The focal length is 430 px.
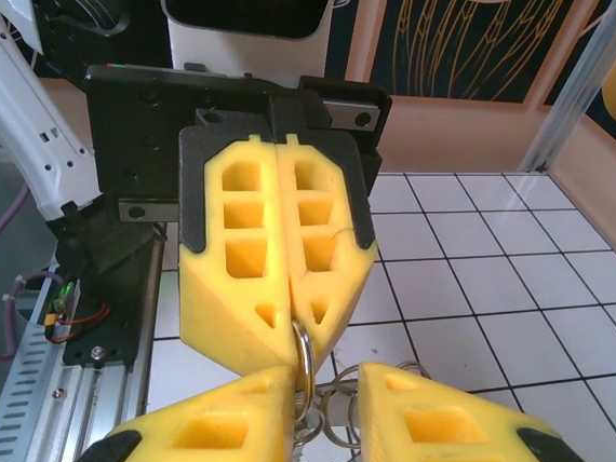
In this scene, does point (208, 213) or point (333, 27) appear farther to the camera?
point (333, 27)

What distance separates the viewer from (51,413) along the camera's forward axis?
1.352 feet

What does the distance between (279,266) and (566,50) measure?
0.84 metres

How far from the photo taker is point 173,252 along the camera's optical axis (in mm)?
572

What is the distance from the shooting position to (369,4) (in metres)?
0.63

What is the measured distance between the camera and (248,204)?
0.361ft

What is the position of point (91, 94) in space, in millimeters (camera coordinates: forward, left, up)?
(120, 61, 38)

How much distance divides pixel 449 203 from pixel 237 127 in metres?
0.65

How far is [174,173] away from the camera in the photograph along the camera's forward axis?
0.483 feet

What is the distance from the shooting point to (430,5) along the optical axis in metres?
0.64

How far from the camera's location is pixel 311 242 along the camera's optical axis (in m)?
0.11

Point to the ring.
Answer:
(304, 357)

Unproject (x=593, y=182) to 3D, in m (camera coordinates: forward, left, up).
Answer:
(0.766, -0.526, 0.088)

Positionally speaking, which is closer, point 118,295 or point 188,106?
point 188,106

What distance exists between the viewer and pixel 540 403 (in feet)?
1.56

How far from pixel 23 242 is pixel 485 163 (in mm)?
813

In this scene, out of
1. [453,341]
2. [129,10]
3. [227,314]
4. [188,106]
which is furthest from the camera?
[453,341]

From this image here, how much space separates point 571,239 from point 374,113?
67.1cm
